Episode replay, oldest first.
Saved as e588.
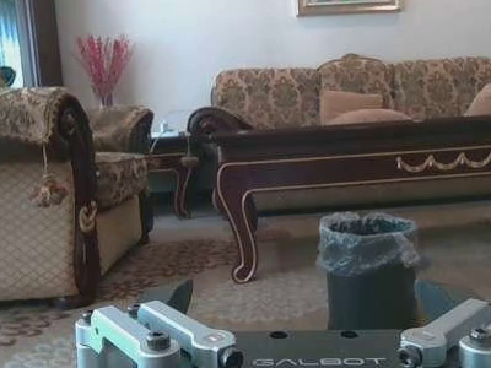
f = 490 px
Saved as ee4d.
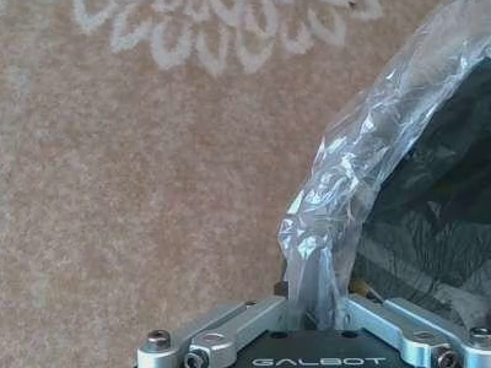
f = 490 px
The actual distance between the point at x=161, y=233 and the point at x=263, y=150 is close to 13 centimetres.
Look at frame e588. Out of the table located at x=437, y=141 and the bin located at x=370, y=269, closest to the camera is the bin.
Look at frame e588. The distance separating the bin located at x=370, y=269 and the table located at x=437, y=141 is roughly 74 centimetres.
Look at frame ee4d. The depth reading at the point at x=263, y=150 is 49 centimetres.
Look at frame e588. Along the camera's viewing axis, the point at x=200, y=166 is 330 centimetres out.
